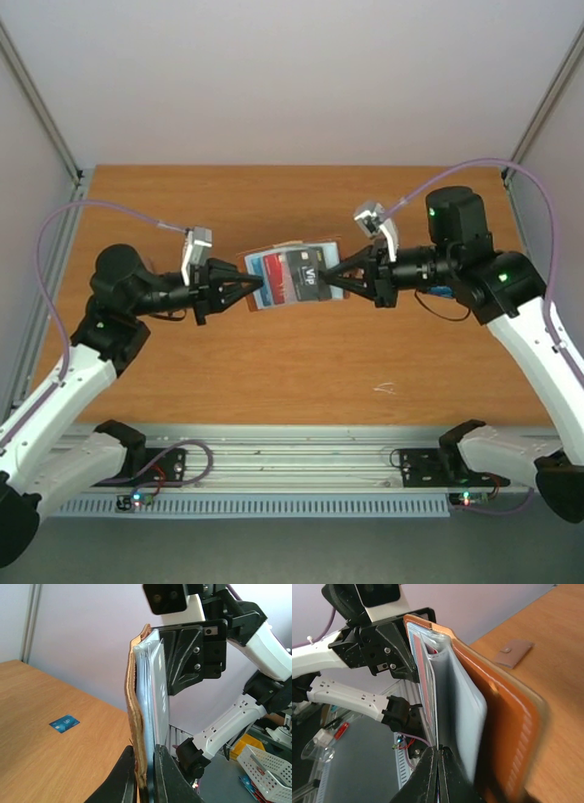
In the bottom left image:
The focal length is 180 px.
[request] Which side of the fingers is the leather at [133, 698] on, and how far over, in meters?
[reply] The side offset from the fingertips to the leather at [133, 698] works out to 0.006 metres left.
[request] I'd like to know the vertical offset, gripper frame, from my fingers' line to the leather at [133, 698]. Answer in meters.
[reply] Viewed through the wrist-mounted camera, the leather at [133, 698] is displaced vertically from the gripper's boresight by 0.034 metres up.
